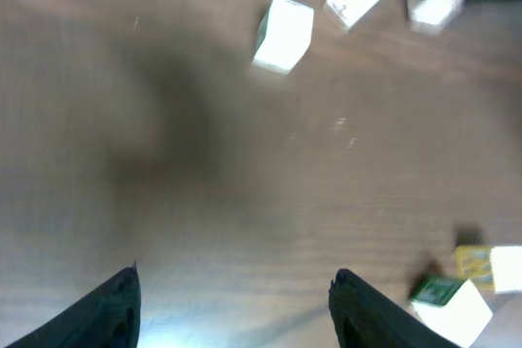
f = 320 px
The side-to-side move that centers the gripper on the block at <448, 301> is 0.141 m right.
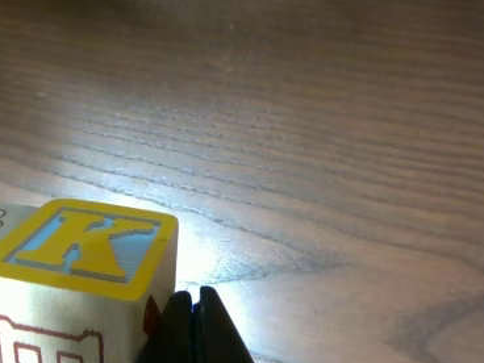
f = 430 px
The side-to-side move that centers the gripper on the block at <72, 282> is 0.019 m left.
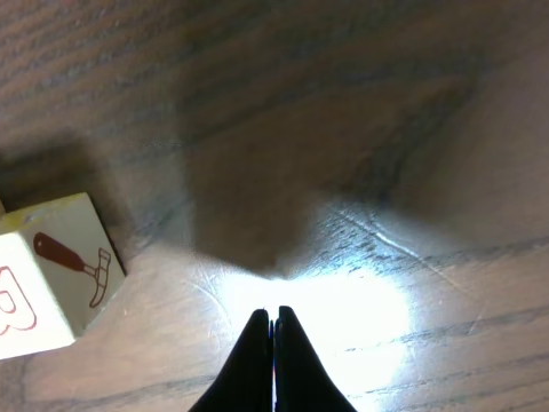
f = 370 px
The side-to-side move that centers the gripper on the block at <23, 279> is 0.055 m left.
